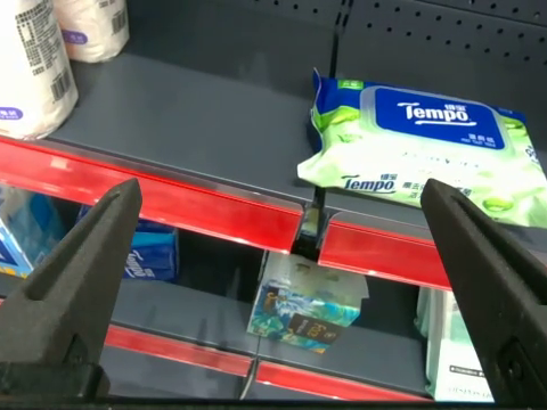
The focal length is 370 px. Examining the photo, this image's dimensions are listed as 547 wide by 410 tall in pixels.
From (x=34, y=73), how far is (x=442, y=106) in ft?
1.015

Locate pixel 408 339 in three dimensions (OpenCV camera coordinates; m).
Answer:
(0.246, 0.247, 0.699)

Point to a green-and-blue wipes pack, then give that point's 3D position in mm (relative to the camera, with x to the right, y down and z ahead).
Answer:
(423,144), at (109, -44, 279)

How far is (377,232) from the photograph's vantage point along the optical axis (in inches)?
11.50

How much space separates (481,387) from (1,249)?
2.608 ft

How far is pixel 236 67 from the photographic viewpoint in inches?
15.46

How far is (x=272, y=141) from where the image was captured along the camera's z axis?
331mm

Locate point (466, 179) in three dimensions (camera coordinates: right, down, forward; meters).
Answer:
(0.142, -0.019, 0.285)

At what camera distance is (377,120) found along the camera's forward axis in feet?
0.945

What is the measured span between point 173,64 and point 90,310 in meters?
0.343

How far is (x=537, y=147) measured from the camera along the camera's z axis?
39.5 cm

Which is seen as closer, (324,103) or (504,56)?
(324,103)

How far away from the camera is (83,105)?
1.048ft

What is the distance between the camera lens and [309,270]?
50.2cm

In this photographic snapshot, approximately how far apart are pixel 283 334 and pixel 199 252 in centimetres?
22.4

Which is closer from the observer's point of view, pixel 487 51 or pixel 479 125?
pixel 479 125

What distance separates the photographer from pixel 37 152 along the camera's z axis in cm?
28.3
